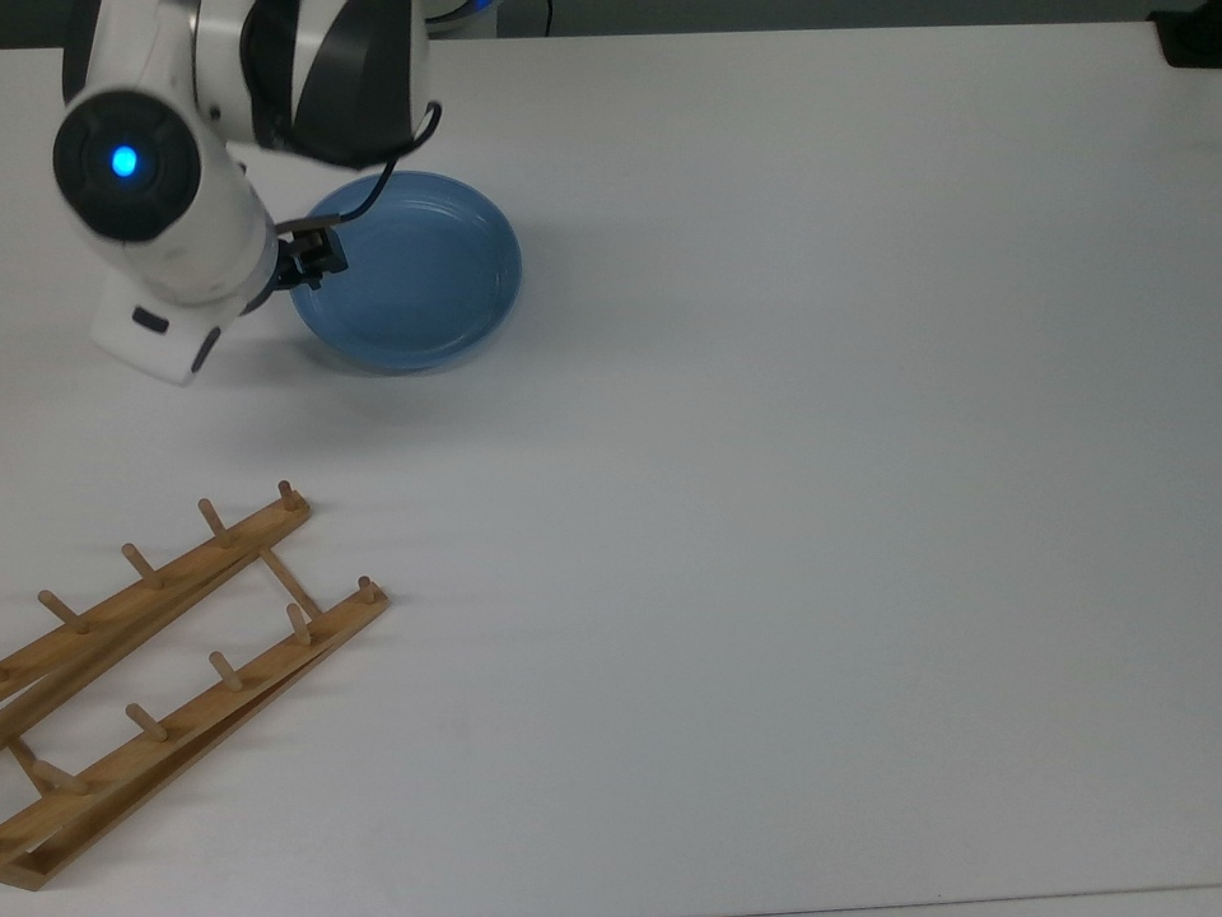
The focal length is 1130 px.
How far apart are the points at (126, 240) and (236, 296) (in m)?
0.136
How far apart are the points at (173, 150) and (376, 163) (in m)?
0.124
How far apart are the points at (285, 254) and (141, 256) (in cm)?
23.2
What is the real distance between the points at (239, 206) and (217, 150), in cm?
4.1
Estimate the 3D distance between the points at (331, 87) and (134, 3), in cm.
10.2
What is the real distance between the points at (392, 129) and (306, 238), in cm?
20.1
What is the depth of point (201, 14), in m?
0.560
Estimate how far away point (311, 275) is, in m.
0.820
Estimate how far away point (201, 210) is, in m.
0.538
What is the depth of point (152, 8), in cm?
55.6
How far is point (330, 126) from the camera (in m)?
0.583
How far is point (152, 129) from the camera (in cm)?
52.4
